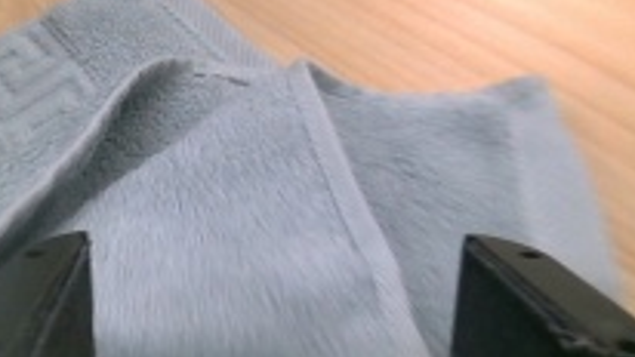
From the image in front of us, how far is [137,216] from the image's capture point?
0.192m

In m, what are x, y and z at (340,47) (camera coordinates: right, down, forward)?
(0.007, -0.048, 0.257)

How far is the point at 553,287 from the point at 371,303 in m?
0.071

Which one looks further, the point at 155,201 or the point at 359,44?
the point at 359,44

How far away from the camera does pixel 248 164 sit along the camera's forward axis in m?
0.194

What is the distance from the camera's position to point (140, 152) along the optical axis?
0.219 meters

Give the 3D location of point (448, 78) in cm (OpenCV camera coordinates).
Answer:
(4.3, -3.3, 24.1)

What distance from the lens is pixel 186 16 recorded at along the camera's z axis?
27.5 cm

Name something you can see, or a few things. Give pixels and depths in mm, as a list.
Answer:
- towel [241, 226]: 176 mm

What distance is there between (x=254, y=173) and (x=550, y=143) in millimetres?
83

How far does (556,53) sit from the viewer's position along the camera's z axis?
24.1cm

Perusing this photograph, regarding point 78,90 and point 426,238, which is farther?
point 78,90

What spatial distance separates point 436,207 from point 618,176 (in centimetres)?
6.0

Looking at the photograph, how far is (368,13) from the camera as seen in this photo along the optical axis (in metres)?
0.266

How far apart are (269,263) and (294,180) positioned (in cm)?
2.9

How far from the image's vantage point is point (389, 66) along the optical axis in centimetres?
24.8

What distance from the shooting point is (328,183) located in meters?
0.182

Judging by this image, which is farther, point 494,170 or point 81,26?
point 81,26
